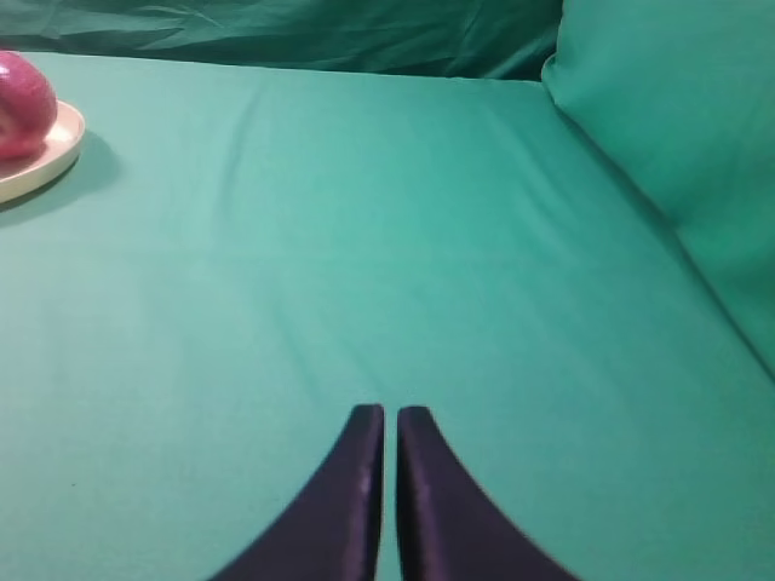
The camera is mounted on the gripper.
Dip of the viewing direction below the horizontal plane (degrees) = 39
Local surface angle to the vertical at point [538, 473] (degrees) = 90
